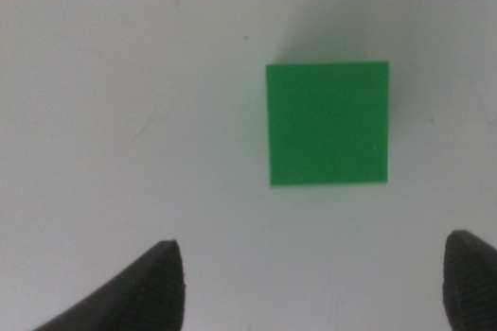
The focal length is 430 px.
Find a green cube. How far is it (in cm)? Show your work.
Location: (327, 97)
Edges: (327, 64), (330, 183)
Size in the image = √((330 − 327)² + (183 − 64)²) = 119 px
Actual size ≈ 4.8 cm
Depth = focal length × actual size / size in the image = 430 × 4.8 / 119 = 17.3 cm
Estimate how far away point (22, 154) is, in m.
0.218
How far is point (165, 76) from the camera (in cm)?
21.6
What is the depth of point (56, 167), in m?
0.220
